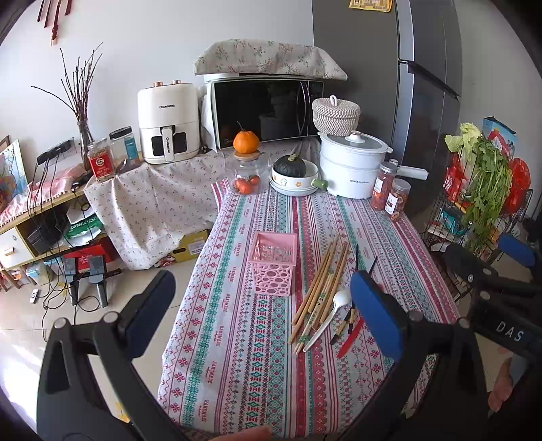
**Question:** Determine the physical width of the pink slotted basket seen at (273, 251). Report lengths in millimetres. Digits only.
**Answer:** 72

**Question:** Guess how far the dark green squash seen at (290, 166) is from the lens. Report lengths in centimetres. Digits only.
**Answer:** 62.1

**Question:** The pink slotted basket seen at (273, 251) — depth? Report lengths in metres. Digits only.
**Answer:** 0.396

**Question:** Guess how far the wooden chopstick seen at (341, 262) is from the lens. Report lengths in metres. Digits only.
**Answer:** 0.429

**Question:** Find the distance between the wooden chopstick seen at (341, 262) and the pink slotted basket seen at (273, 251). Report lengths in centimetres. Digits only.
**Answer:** 16.1

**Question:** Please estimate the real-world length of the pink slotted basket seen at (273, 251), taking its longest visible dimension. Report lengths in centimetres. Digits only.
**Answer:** 11.7

